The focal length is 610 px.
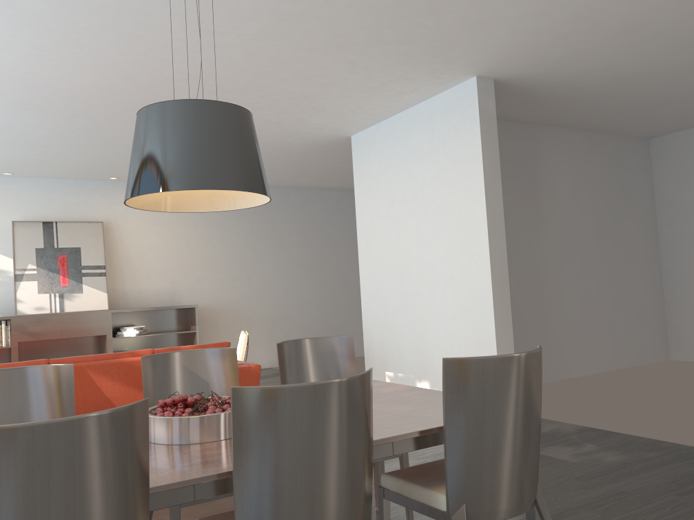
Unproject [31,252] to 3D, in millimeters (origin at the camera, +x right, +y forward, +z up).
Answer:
(-4445, 8599, 107)

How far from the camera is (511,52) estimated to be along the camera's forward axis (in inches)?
202

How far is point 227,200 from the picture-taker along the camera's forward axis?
2689 millimetres

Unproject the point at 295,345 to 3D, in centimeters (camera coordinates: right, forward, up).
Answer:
(-29, 341, -48)

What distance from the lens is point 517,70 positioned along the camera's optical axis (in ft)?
18.3

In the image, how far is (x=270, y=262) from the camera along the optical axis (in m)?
10.7

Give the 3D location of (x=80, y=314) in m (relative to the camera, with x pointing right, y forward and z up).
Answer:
(-3.67, 8.44, -0.75)

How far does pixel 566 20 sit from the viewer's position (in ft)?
15.0

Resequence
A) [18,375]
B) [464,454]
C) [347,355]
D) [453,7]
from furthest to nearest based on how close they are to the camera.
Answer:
1. [453,7]
2. [347,355]
3. [18,375]
4. [464,454]

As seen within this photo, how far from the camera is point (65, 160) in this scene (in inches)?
312

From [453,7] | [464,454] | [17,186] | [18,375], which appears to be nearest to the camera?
[464,454]

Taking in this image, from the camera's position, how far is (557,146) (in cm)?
774

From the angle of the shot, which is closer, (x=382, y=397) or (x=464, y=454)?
(x=464, y=454)

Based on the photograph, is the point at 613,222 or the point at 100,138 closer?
the point at 100,138

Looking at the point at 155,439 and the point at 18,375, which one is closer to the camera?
the point at 155,439

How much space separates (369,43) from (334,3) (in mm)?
753

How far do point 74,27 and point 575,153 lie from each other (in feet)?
20.0

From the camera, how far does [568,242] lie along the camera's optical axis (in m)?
7.70

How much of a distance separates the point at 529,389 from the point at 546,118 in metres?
5.86

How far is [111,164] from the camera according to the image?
8.32 m

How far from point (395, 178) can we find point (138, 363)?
3428mm

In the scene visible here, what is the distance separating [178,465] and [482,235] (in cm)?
425

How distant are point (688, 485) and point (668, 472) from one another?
0.26 meters
